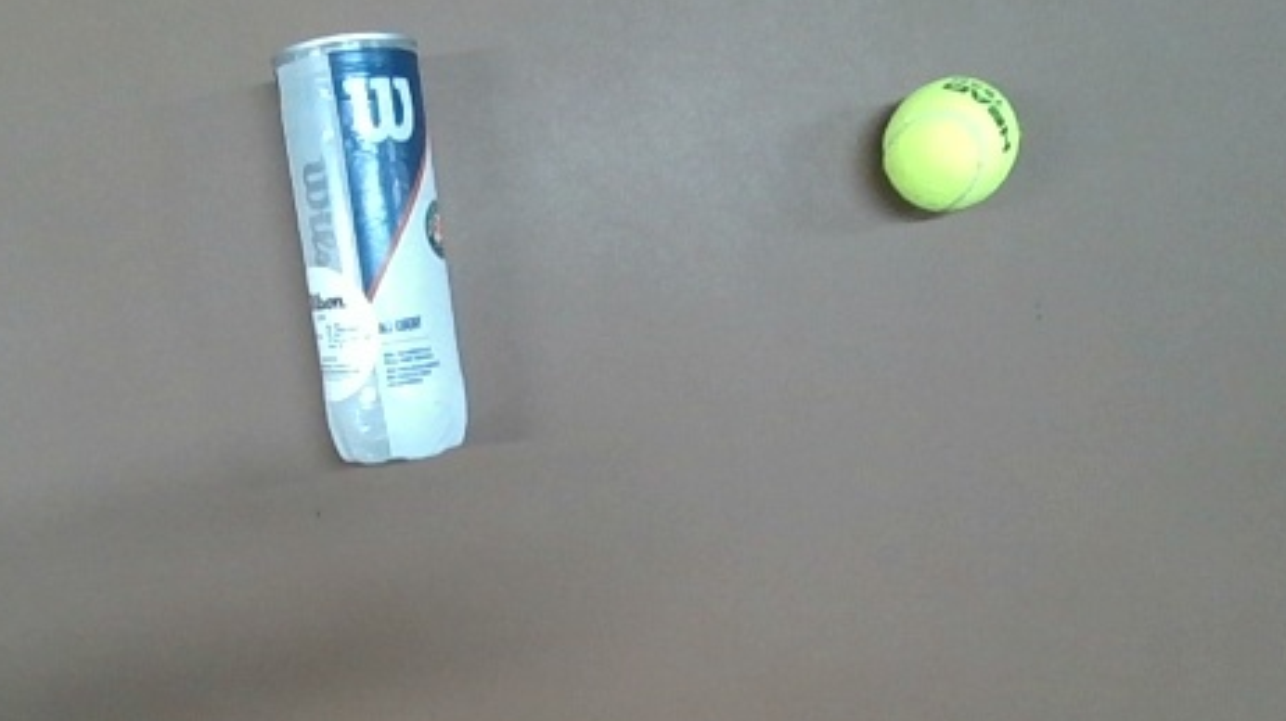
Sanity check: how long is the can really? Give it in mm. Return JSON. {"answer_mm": 206}
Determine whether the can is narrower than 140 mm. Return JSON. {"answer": true}
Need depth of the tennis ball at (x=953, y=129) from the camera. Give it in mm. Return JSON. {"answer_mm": 541}
